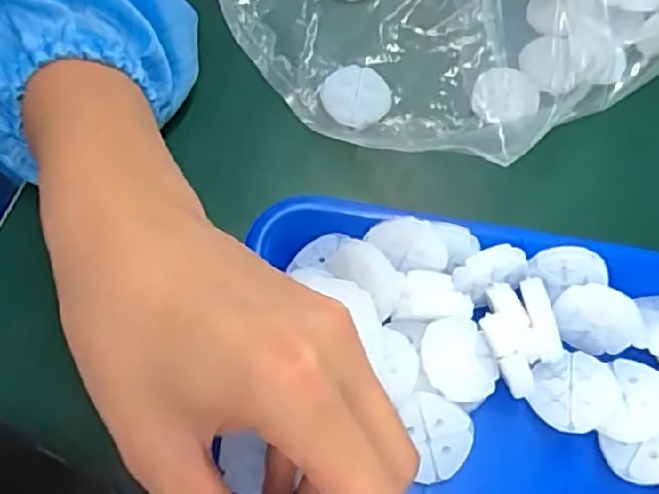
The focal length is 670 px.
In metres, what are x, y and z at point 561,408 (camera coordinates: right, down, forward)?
(0.097, 0.067, 0.282)

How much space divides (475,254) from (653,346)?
0.287 ft

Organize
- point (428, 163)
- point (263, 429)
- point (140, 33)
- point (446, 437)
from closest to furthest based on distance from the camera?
1. point (263, 429)
2. point (446, 437)
3. point (140, 33)
4. point (428, 163)

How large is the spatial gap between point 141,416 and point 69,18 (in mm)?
180

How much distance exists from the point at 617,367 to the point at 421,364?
0.088 metres

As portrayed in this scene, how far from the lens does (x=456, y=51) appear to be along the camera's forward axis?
388 mm

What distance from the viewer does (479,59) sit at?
1.265ft

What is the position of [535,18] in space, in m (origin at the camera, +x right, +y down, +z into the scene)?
(0.121, -0.134, 0.396)

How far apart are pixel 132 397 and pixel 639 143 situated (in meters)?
0.312

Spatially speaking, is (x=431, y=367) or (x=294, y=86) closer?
(x=431, y=367)

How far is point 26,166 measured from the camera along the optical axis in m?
0.312

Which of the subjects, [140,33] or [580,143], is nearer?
[140,33]

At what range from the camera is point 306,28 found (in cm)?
38.3

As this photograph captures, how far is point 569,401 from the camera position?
11.16 inches

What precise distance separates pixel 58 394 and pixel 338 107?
0.657 feet

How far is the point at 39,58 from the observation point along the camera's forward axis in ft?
0.902

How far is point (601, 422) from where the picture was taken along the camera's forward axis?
28.1 cm

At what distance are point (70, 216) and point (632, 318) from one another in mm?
232

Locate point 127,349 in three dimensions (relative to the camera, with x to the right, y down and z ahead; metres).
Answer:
(-0.062, 0.031, 0.202)

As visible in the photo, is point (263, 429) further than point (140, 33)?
No

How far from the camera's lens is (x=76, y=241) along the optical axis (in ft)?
0.736

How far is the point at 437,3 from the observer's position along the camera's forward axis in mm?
405

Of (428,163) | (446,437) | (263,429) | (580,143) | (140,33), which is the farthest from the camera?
(580,143)
